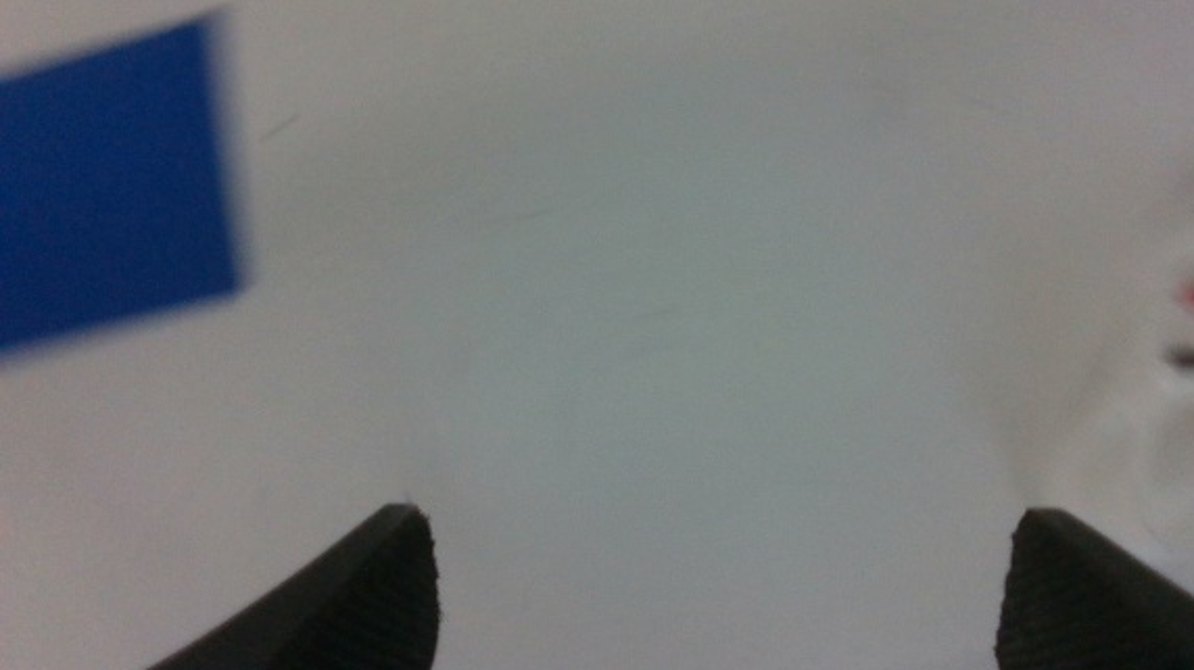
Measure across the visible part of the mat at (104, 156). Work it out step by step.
Real size ~ 10.6 cm
Endpoints: (93, 50), (121, 318)
Apparent size = sqrt((121 - 93)**2 + (318 - 50)**2) = 269 px
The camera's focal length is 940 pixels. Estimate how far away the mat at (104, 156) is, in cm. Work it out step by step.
Distance = focal length * real size / apparent size = 940 * 10.6 / 269 = 37.0 cm
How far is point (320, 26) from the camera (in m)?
0.35
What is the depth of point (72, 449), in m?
0.36
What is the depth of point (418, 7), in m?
0.35
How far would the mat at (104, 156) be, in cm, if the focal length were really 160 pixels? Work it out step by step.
Distance = focal length * real size / apparent size = 160 * 10.6 / 269 = 6.3 cm
